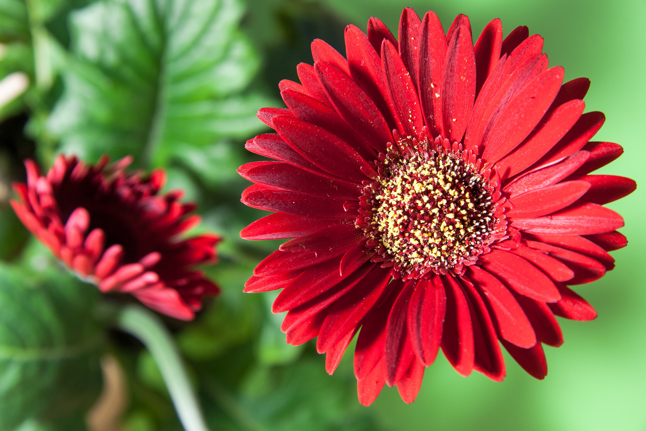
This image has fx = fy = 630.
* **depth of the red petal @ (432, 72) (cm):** 13.1
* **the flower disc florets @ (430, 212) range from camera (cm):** 15.4
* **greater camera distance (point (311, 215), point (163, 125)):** point (163, 125)
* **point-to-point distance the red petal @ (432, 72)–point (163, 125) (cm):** 10.5
